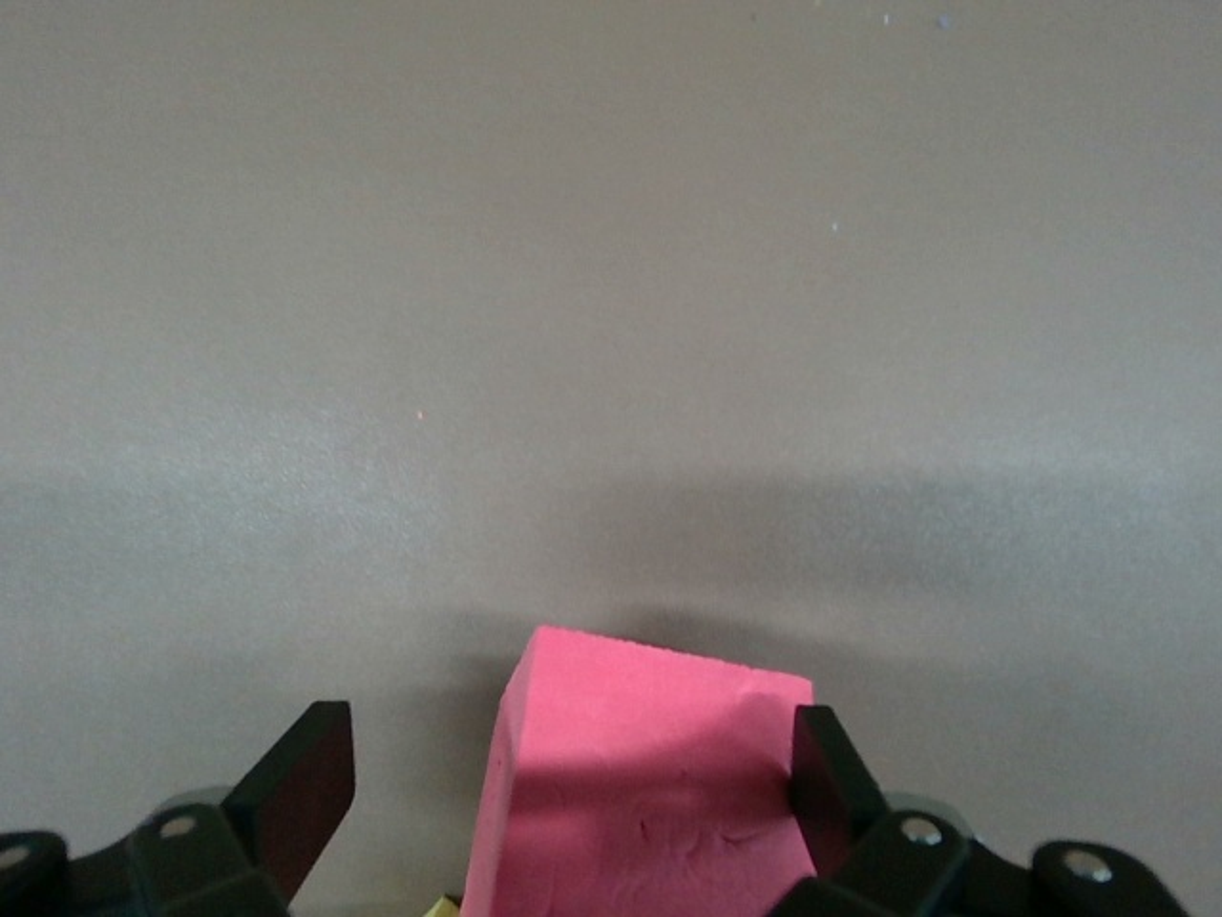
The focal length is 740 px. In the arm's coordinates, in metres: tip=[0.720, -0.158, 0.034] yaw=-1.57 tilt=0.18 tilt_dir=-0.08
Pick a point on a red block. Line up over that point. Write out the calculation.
Red block: pixel (638, 784)
Where the gripper would land: (570, 746)
Gap right in the picture ≈ 0.014 m
Gap up in the picture ≈ -0.002 m
Picture right, in the arm's axes = (cos(yaw), sin(yaw)) = (cos(-1.57), sin(-1.57)) = (0.001, -1.000)
Picture up, in the arm's axes = (-sin(yaw), cos(yaw)) = (1.000, 0.001)
Move = gap right × picture right + gap up × picture up = 0.014 × (0.001, -1.000) + (-0.002) × (1.000, 0.001) = (-0.002, -0.014) m
Goal = tip + move = (0.720, -0.158) + (-0.002, -0.014) = (0.718, -0.172) m
Distance to move = √((-0.002)² + (-0.014)²) = 0.014 m
Lined up to begin with (within 0.02 m)? 0.014 < 0.02, so yes
